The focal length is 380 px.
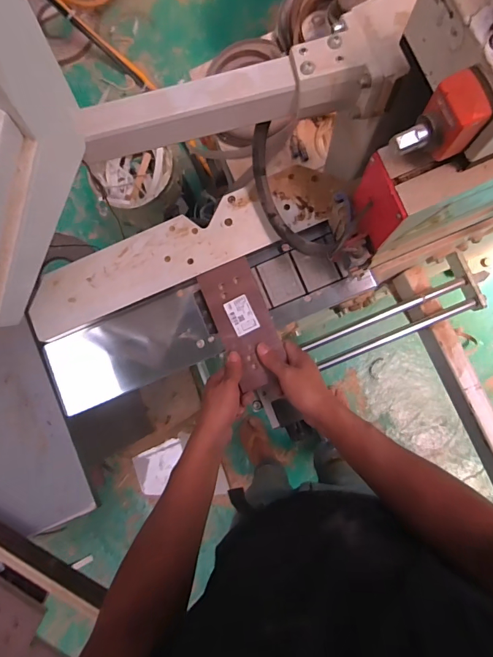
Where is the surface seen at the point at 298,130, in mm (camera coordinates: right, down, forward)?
(137, -519, 1001)

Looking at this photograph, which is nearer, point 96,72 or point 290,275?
point 290,275

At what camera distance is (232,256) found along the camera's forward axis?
647 millimetres

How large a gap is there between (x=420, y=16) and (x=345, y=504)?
52.7cm

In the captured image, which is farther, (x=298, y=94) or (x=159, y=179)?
(x=159, y=179)

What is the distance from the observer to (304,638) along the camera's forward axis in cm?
27.0

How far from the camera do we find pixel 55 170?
0.382 metres

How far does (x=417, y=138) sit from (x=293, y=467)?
1362 mm

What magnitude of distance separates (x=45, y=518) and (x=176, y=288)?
466 millimetres

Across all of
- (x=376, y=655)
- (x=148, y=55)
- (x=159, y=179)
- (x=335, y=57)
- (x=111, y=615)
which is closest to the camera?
(x=376, y=655)

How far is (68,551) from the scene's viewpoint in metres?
1.501

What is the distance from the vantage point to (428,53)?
38.0 cm

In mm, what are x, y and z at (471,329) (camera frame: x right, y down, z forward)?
(893, 4, 1518)

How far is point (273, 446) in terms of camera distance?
1.531 meters

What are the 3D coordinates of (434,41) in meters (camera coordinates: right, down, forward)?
(0.180, -0.275, 0.366)

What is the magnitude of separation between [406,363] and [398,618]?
1.365 m

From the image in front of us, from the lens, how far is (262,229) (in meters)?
0.642

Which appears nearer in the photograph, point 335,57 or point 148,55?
point 335,57

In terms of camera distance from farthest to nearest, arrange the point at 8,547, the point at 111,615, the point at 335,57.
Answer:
the point at 8,547
the point at 335,57
the point at 111,615

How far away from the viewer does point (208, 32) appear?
67.39 inches

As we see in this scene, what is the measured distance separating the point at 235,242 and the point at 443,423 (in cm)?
124.8

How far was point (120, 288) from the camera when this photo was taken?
2.163 feet

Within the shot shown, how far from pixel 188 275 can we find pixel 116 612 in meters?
0.461
